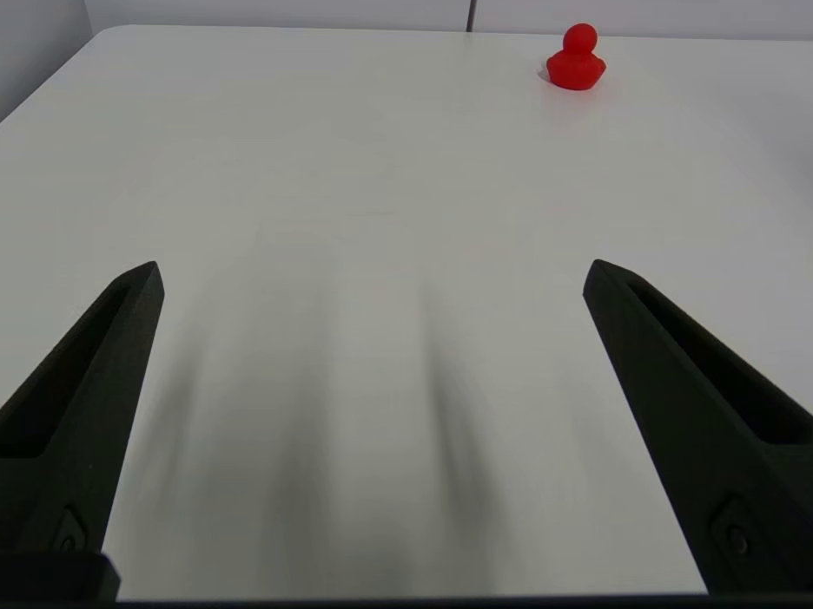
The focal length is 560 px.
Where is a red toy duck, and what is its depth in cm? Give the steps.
Pixel: (576, 68)
Opposite edges: (562, 48), (602, 73)
Span in pixels = sqrt((602 - 562)^2 + (73 - 48)^2) = 47 px
True span: about 3.9 cm
Depth = focal length * true span / span in pixels = 560 * 3.9 / 47 = 46.5 cm
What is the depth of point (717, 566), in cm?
8.0
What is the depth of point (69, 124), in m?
0.41
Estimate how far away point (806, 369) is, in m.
0.24
